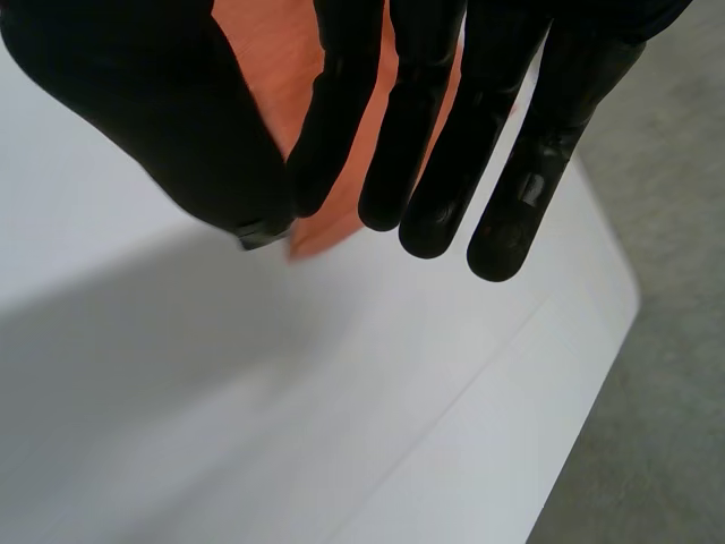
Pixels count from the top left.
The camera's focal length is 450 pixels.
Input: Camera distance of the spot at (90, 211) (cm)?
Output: 22 cm.
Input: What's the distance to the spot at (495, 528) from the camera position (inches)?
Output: 13 in.
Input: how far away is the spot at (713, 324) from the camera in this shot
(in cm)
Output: 64 cm.
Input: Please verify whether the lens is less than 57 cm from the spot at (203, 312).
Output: Yep.
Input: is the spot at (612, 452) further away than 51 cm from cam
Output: Yep.
